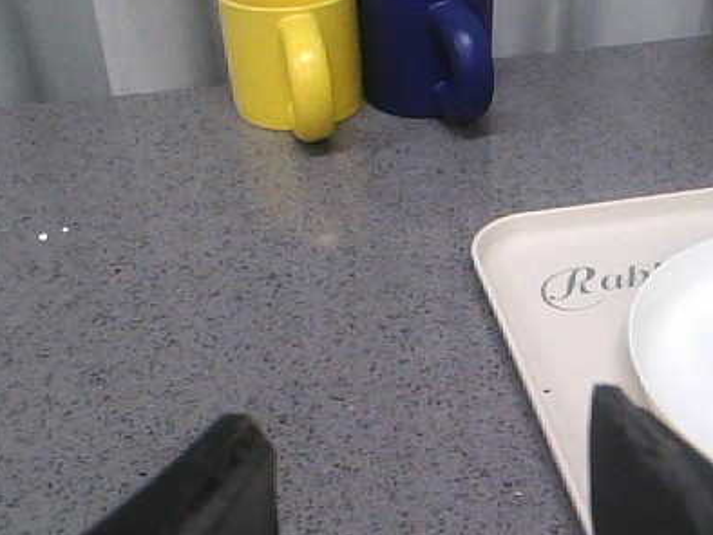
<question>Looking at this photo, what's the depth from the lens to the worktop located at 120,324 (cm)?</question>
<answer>42.4 cm.</answer>
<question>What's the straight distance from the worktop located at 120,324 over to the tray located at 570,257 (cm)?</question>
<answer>About 21.9 cm.</answer>
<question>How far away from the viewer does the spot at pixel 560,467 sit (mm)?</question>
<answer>Roughly 316 mm from the viewpoint.</answer>
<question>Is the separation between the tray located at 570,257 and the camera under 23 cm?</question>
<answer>No.</answer>
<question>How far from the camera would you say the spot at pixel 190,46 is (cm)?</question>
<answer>Its depth is about 64.4 cm.</answer>
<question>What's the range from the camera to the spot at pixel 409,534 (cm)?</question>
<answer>It's 30.9 cm away.</answer>
